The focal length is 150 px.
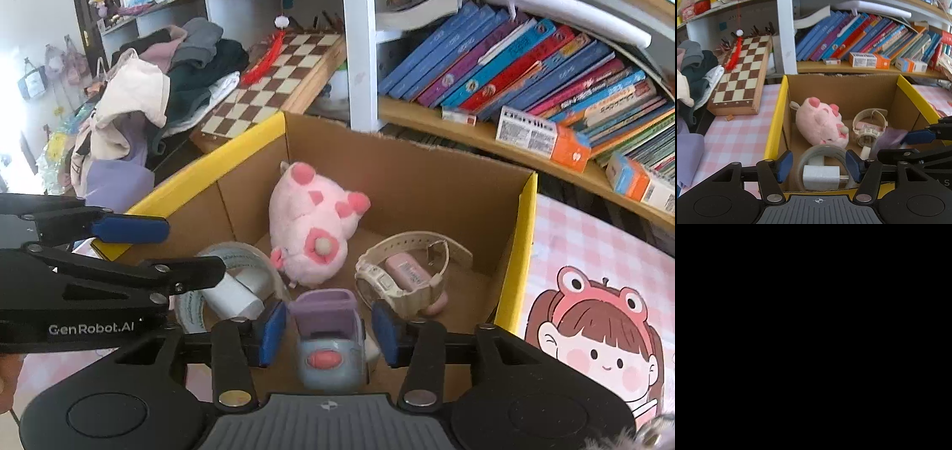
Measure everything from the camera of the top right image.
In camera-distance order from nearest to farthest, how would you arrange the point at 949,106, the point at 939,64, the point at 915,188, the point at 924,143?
the point at 915,188 → the point at 924,143 → the point at 949,106 → the point at 939,64

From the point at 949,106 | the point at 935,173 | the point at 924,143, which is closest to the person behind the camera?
the point at 935,173

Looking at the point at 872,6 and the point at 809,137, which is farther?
the point at 872,6

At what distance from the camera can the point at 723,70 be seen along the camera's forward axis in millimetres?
377

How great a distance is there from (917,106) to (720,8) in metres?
0.644

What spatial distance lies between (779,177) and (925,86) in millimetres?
645

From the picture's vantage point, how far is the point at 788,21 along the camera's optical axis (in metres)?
0.376

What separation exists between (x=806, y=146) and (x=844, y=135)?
3.09 inches

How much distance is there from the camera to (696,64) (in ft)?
1.124

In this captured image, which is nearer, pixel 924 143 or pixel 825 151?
pixel 924 143

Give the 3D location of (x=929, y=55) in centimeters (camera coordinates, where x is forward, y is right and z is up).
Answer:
(50.8, 52.2, 26.3)

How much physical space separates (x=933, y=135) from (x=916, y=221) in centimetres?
14.8

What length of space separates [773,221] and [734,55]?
0.480 meters

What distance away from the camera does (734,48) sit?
1.406ft

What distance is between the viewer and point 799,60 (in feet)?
1.774

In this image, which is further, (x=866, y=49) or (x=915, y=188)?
(x=866, y=49)

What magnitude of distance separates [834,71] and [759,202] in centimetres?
49.1

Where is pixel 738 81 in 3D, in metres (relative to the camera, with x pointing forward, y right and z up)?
(0.366, -0.204, 0.082)

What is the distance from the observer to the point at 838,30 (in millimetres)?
475

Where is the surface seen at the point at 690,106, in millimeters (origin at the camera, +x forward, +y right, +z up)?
(279, -303, 16)

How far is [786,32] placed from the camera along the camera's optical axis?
0.398 meters

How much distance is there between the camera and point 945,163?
7.8 cm

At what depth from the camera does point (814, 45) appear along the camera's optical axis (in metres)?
0.509
